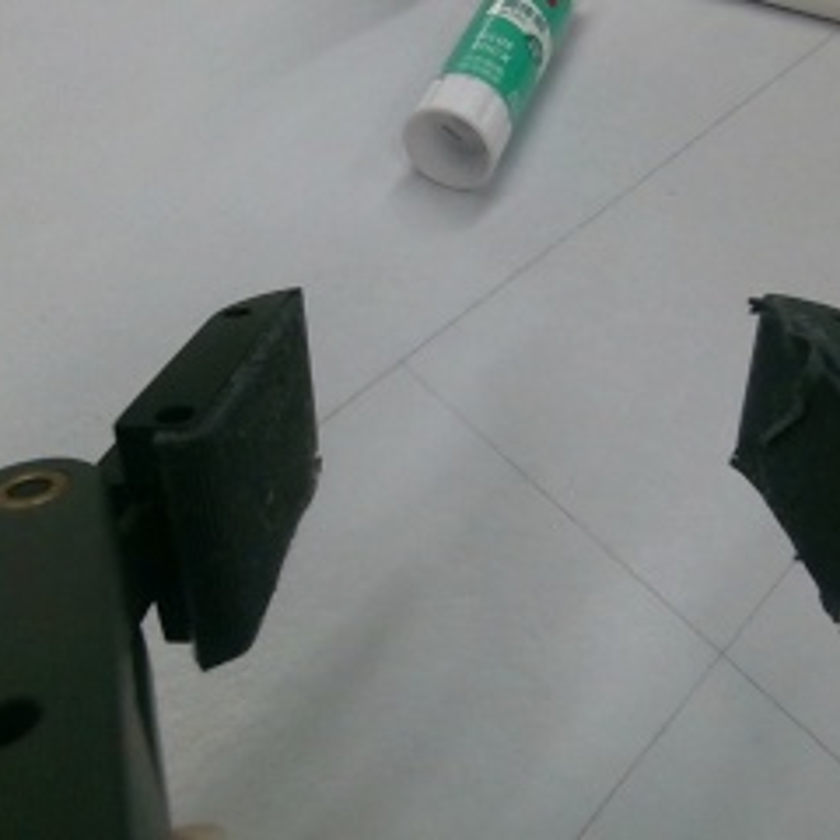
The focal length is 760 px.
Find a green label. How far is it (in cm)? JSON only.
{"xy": [502, 54], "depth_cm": 19.7}
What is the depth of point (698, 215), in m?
0.209
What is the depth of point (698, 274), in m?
0.198
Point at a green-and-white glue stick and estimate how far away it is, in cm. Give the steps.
Location: (467, 117)
Opposite edges: (448, 61), (525, 102)
Apparent size = sqrt((525 - 448)^2 + (102 - 61)^2) = 87 px
Physical size: about 2.2 cm
Distance from the camera = focal length * physical size / apparent size = 760 * 2.2 / 87 = 19.2 cm
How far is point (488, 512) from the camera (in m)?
0.160
